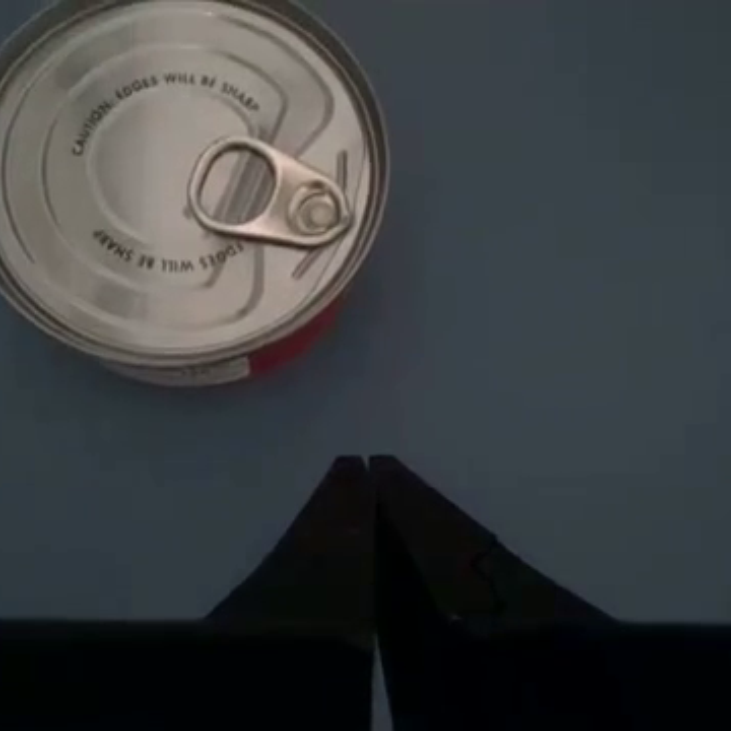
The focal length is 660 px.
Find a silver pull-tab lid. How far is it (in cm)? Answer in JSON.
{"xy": [305, 220], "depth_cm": 13.1}
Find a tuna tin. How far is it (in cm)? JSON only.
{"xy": [175, 153], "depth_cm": 13.4}
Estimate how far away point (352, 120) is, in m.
0.14
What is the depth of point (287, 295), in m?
0.13
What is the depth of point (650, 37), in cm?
17.9
